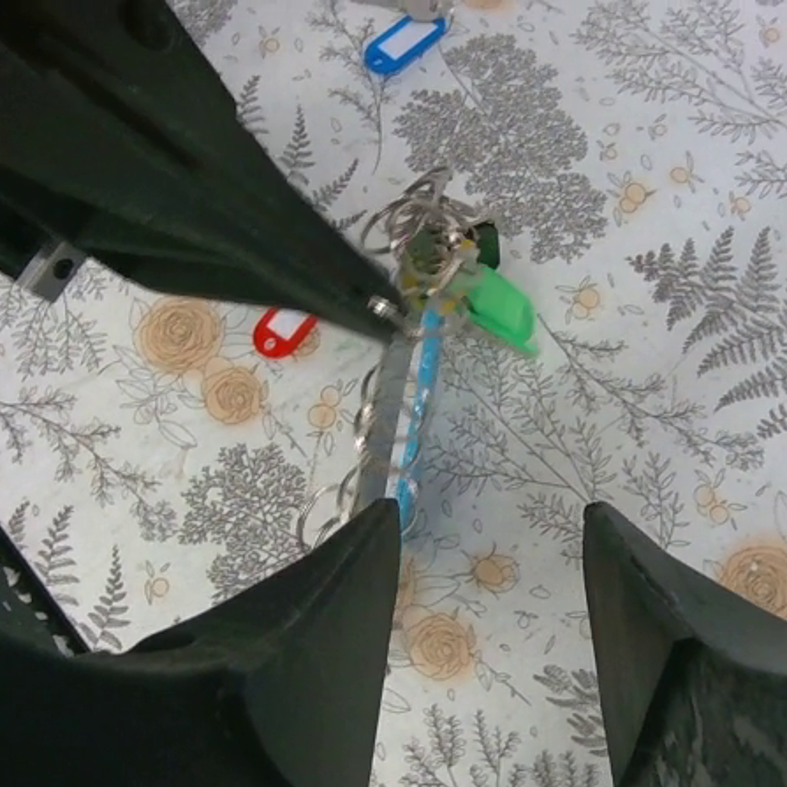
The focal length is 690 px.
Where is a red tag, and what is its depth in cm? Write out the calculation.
Location: (282, 331)
Opposite edges: (261, 317), (300, 345)
Size in pixels = sqrt((300 - 261)**2 + (345 - 317)**2) = 48 px
Real size ~ 2.3 cm
Distance = focal length * real size / size in pixels = 690 * 2.3 / 48 = 33.1 cm
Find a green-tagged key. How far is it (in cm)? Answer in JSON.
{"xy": [497, 308], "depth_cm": 29.6}
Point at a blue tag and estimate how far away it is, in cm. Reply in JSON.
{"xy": [400, 43], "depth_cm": 34.5}
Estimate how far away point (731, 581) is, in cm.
29.8
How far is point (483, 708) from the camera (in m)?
0.287
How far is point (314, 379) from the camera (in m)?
0.315
